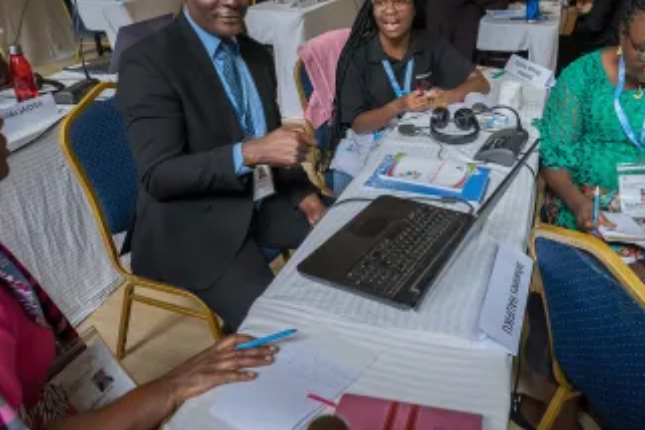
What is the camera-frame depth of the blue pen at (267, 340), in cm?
100.8
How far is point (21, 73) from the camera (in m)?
2.506
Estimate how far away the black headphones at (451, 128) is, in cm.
196.6
